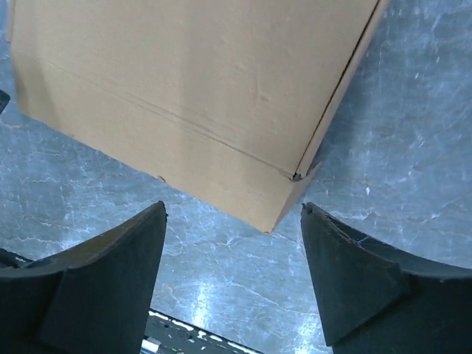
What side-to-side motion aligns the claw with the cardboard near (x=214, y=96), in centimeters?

left by 1.2cm

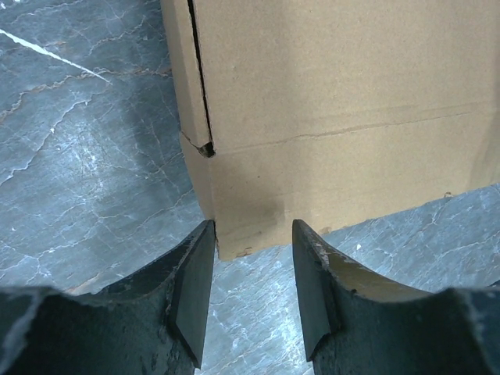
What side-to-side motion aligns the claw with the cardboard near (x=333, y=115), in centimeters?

right by 4.0cm

